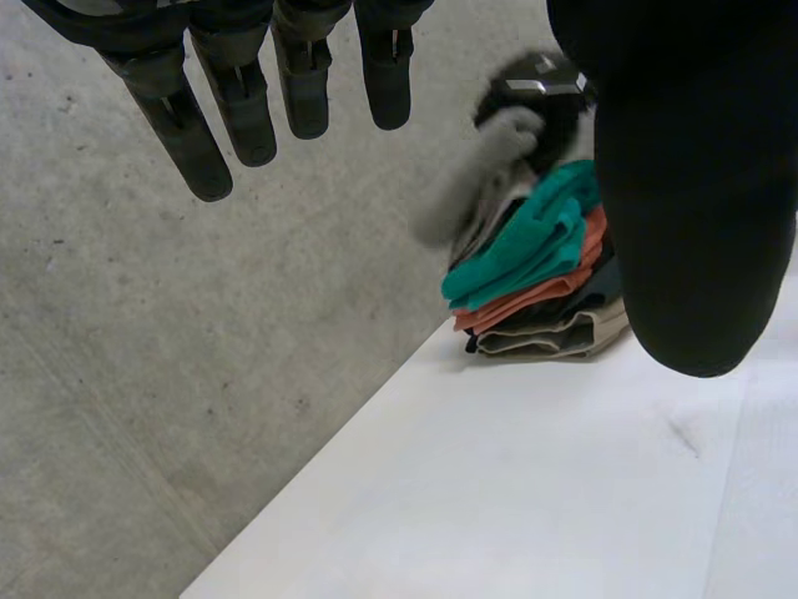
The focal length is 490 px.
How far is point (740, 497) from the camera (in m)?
0.319
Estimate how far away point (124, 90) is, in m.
0.643
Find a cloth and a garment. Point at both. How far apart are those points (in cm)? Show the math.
Cloth: at (539, 246), depth ~ 52.0 cm
Garment: at (589, 330), depth ~ 54.7 cm
Offset across the image ~ 11.1 cm
Depth offset = 54.7 - 52.0 = 2.7 cm
Straight-line distance = sqrt(offset across the image**2 + depth offset**2) = sqrt(11.1**2 + 2.7**2) = 11.4 cm
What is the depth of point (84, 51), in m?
0.621
